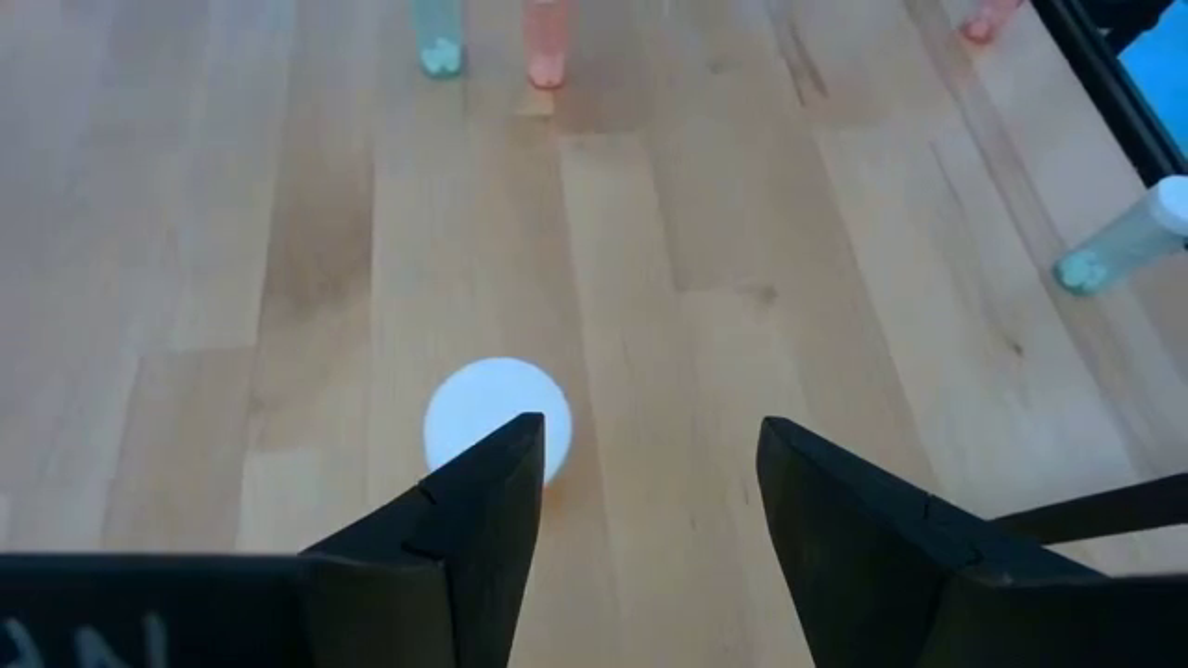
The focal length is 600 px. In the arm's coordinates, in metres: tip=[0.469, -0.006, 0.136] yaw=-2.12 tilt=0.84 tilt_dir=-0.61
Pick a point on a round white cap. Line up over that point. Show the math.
Round white cap: pixel (502, 388)
Where the gripper would land: (603, 558)
Offset right in the picture ≈ -0.036 m
Offset up in the picture ≈ 0.041 m
Picture right, in the arm's axes = (cos(yaw), sin(yaw)) = (cos(-2.12), sin(-2.12)) = (-0.522, -0.853)
Picture up, in the arm's axes = (-sin(yaw), cos(yaw)) = (0.853, -0.522)
Move = offset right × picture right + offset up × picture up = -0.036 × (-0.522, -0.853) + 0.041 × (0.853, -0.522) = (0.054, 0.009) m
Goal = tip + move = (0.469, -0.006) + (0.054, 0.009) = (0.523, 0.003) m
Length of the move = √(0.054² + 0.009²) = 0.055 m
Lined up before the move (within 0.02 m)? 0.055 ≥ 0.02, so no
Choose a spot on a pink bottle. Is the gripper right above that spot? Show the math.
Pink bottle: pixel (546, 38)
Where the gripper would land: (603, 558)
Offset right in the picture ≈ -0.031 m
Offset up in the picture ≈ 0.244 m
Picture right, in the arm's axes = (cos(yaw), sin(yaw)) = (cos(-2.12), sin(-2.12)) = (-0.522, -0.853)
Picture up, in the arm's axes = (-sin(yaw), cos(yaw)) = (0.853, -0.522)
Move = offset right × picture right + offset up × picture up = -0.031 × (-0.522, -0.853) + 0.244 × (0.853, -0.522) = (0.224, -0.101) m
Goal = tip + move = (0.469, -0.006) + (0.224, -0.101) = (0.693, -0.107) m
Length of the move = √(0.224² + (-0.101)²) = 0.246 m
Lined up (within 0.02 m)? 0.246 ≥ 0.02, so no
